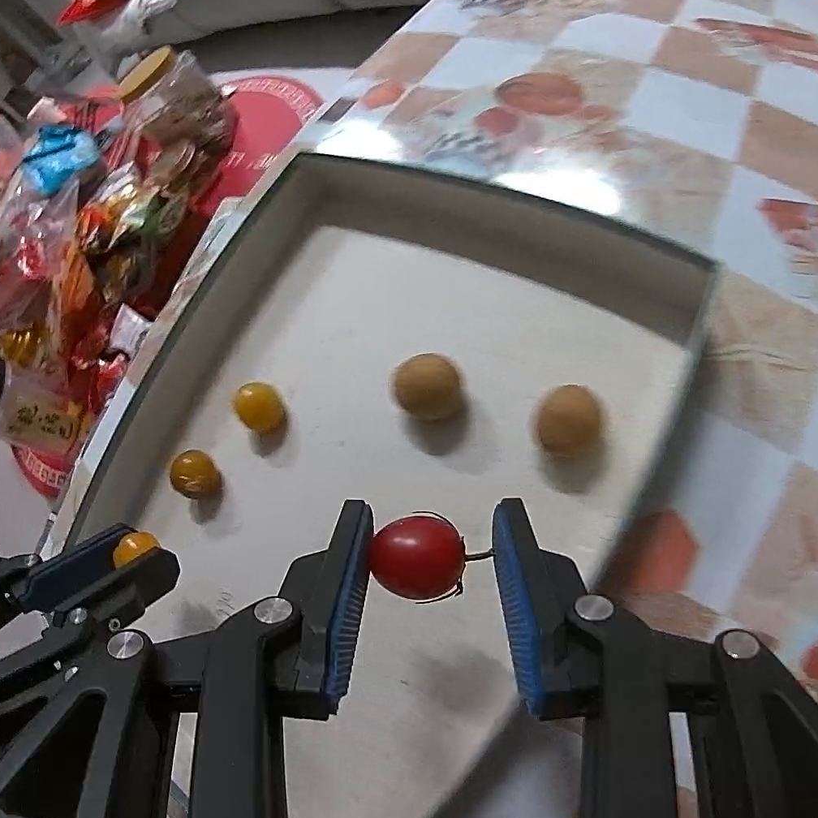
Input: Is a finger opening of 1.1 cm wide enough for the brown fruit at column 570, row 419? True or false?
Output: false
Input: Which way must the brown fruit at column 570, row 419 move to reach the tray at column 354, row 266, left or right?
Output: left
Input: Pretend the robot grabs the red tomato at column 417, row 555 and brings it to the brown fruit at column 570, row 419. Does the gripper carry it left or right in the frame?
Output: right
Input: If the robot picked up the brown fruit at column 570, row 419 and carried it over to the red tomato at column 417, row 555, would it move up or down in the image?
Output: down
